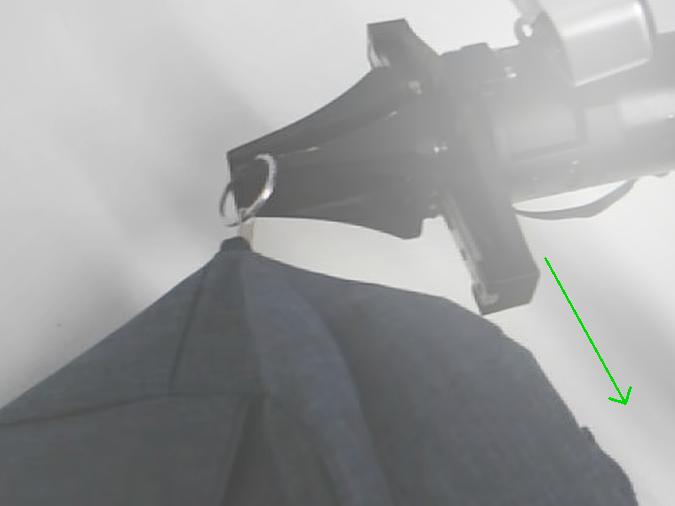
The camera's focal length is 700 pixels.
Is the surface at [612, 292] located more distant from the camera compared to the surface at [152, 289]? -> yes
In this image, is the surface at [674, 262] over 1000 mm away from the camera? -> no
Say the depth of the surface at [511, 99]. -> 265 mm
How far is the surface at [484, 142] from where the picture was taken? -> 259 mm
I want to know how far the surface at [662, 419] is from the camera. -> 452 mm
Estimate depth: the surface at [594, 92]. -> 267 mm
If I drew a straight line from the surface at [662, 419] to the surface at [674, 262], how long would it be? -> 140 mm
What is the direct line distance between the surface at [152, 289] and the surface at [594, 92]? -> 232 mm
